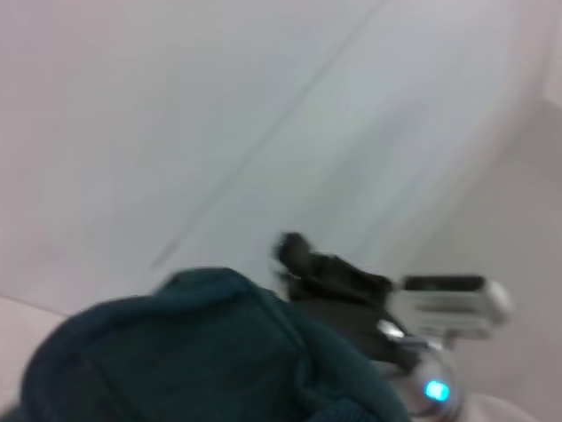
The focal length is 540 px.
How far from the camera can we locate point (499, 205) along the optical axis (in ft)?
4.68

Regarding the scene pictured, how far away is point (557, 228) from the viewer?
4.604 feet

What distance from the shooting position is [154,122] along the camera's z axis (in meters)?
0.55

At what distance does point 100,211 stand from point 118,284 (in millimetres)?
133

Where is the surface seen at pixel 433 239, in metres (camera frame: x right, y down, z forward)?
(0.405, 0.076, 1.447)

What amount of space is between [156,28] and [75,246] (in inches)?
9.68

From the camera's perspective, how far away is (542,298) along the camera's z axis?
1.39m

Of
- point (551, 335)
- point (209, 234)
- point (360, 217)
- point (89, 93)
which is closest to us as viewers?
point (89, 93)

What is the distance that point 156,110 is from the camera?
1.766ft

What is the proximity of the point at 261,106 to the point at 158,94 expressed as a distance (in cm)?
15.1

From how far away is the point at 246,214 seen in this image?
768 mm

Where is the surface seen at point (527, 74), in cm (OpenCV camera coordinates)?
(52.6, -29.2, 117.5)

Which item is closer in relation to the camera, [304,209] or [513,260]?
[304,209]

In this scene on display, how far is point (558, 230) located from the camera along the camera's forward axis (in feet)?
4.60

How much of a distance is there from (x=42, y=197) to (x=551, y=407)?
52.50 inches

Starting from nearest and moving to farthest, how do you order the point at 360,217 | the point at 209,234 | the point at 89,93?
the point at 89,93, the point at 209,234, the point at 360,217

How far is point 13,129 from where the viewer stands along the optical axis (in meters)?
0.45

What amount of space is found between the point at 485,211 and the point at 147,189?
1.07m

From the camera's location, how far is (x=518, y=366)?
1389mm

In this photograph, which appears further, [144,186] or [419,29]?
[419,29]

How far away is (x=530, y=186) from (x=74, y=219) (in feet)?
4.00

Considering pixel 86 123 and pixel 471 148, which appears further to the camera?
pixel 471 148

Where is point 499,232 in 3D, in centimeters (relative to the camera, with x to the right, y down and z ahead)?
(56.6, 5.5, 142.1)
